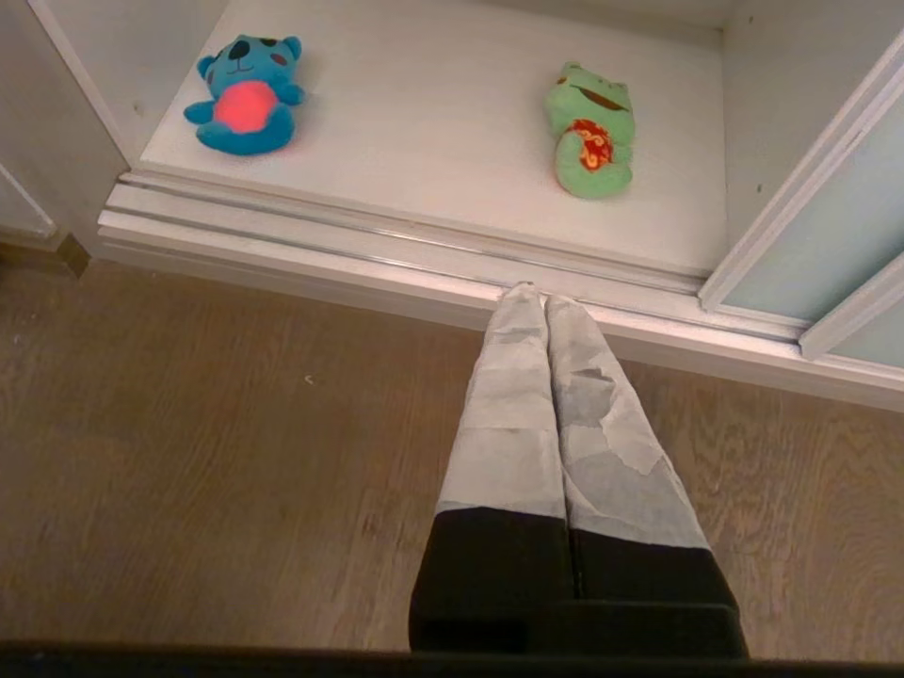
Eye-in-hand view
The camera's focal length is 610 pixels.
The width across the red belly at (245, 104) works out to 0.063 metres.
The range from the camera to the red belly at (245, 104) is 0.734 metres.
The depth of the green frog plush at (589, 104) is 0.773 metres.
